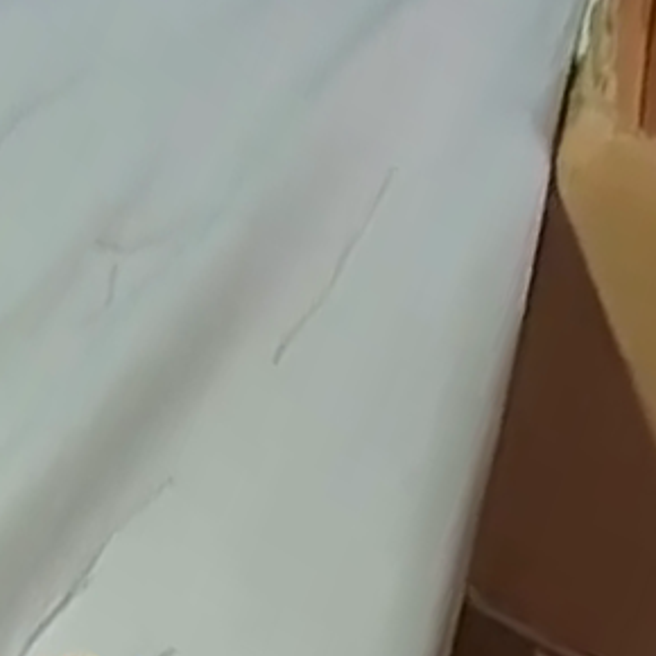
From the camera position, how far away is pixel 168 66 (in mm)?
504

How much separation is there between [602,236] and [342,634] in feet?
0.505

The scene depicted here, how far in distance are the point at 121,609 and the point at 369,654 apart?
63mm

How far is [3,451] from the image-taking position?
437mm

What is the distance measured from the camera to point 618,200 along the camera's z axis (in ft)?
1.620

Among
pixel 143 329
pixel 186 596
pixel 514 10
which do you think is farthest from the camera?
pixel 514 10

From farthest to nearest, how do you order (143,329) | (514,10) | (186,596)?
(514,10), (143,329), (186,596)

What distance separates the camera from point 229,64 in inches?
20.15

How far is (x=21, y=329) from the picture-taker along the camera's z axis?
45.7 cm

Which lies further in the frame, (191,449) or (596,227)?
(596,227)

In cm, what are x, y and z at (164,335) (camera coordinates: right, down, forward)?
(-4.5, 0.2, 46.2)

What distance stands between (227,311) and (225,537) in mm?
70

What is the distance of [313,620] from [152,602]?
4.0 centimetres

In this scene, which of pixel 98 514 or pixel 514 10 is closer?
pixel 98 514

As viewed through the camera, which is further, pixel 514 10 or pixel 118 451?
pixel 514 10

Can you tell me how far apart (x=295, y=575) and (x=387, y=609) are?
0.024 meters

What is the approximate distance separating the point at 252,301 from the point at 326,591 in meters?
0.086

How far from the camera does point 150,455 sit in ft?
1.445

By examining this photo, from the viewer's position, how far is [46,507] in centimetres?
43.1

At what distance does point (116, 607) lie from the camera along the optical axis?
1.339 feet

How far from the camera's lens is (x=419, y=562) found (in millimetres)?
433

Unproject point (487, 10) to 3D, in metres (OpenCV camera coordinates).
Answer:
(0.052, -0.102, 0.535)

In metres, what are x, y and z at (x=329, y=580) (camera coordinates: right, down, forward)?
(0.000, 0.063, 0.428)
